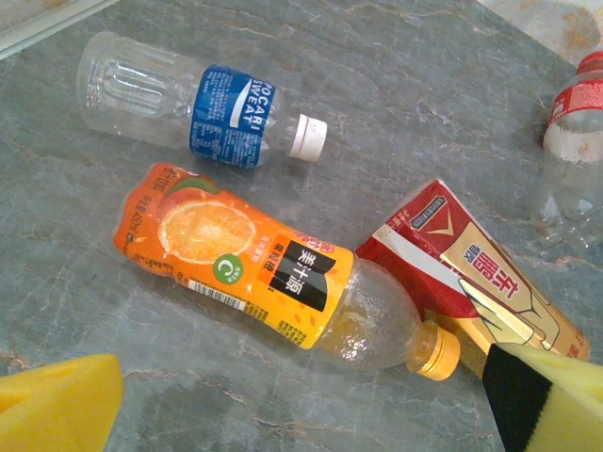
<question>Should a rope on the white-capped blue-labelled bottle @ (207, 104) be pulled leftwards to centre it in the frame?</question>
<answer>No.</answer>
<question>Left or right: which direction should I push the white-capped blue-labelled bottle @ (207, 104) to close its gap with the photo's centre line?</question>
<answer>Right.</answer>
